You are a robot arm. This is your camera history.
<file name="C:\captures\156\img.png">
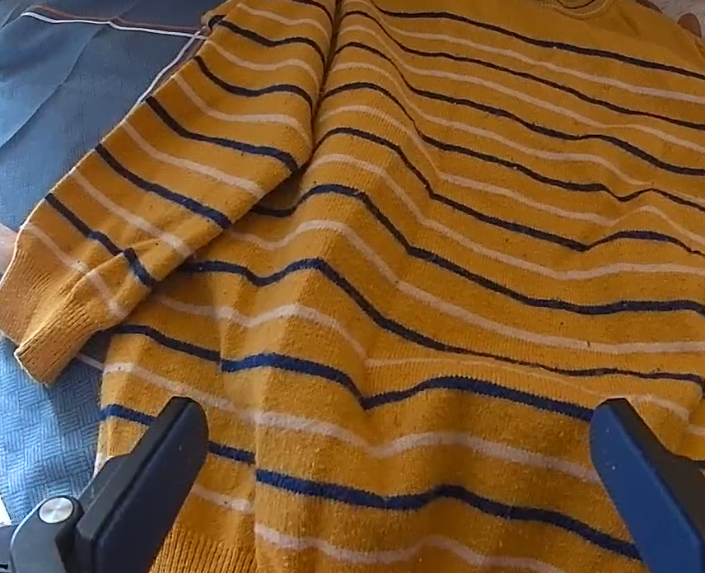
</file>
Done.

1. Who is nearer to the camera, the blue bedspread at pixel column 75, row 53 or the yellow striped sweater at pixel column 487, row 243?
The yellow striped sweater.
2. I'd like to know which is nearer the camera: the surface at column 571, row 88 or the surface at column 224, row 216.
The surface at column 224, row 216.
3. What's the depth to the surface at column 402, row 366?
8.0in.
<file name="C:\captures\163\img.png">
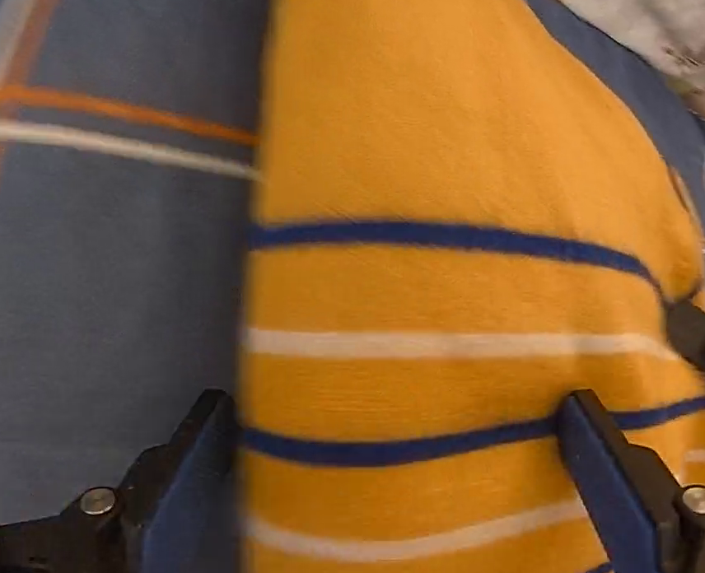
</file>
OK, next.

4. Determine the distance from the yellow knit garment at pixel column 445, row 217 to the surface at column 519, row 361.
1.3in.
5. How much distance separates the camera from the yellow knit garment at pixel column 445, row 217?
3.8in.
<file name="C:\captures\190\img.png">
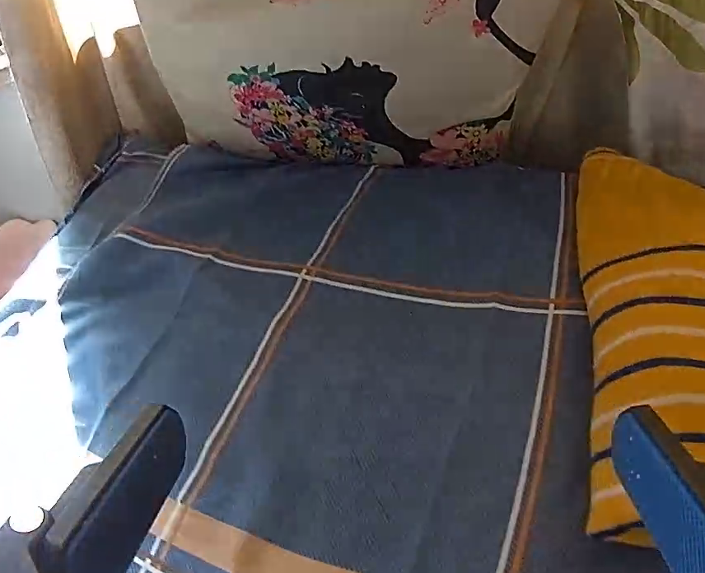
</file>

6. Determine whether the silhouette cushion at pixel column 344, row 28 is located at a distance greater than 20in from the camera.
Nope.
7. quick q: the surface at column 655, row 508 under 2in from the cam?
Nope.
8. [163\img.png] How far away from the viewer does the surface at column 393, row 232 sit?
3.7in.
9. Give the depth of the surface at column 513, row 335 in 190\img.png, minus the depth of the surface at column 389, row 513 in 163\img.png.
8.7in.
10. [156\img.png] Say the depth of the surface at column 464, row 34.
12.3in.
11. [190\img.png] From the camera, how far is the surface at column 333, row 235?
16.1in.
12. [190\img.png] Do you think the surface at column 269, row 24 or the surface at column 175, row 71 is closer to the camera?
The surface at column 269, row 24.
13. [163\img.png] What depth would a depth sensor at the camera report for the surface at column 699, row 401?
5.5in.
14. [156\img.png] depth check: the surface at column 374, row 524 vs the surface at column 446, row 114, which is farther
The surface at column 446, row 114.
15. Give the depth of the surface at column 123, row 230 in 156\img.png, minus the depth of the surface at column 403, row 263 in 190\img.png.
-5.2in.
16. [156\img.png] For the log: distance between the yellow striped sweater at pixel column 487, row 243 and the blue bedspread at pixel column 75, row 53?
13.1in.
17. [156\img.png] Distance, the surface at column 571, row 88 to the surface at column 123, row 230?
11.3in.
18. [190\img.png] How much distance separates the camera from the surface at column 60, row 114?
19.7in.
